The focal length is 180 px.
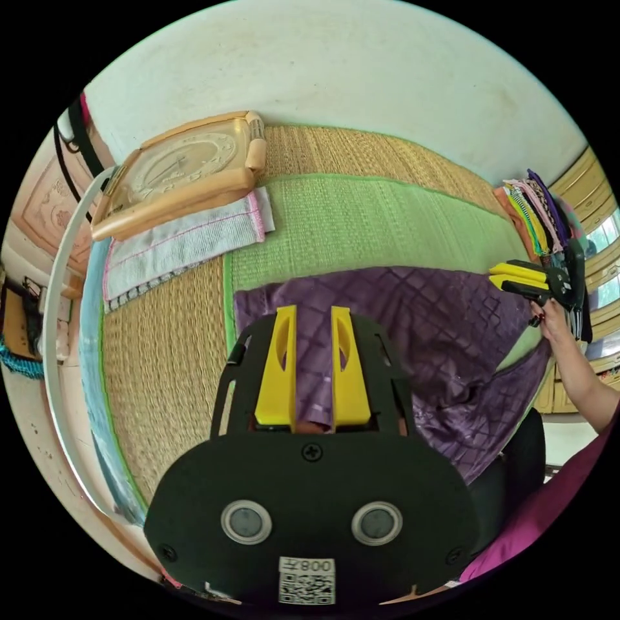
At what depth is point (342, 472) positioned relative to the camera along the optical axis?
1.65 inches

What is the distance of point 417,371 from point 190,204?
21.99 inches

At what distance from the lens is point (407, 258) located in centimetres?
38.6

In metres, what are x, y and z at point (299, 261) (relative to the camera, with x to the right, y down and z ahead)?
(-0.026, -0.102, 0.344)

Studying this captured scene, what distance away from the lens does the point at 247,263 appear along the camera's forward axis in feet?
1.078

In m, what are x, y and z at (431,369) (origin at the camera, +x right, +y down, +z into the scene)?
(0.241, 0.110, 0.312)

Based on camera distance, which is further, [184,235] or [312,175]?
[312,175]

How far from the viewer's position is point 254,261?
0.332 metres

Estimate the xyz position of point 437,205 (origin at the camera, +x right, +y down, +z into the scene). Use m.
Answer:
(0.421, -0.369, 0.460)

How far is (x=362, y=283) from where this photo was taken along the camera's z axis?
1.090 feet

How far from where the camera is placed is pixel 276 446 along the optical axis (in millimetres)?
48

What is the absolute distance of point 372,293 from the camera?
33.2cm

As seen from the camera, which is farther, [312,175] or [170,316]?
[312,175]

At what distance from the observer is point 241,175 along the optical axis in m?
0.267

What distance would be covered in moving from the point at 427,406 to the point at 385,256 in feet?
1.065

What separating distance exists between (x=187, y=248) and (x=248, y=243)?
0.410 feet

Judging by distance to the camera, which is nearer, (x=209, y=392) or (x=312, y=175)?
(x=209, y=392)

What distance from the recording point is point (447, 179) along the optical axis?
524mm

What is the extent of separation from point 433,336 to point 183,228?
0.573m

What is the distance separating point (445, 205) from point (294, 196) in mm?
528

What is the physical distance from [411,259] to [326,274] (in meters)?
0.230
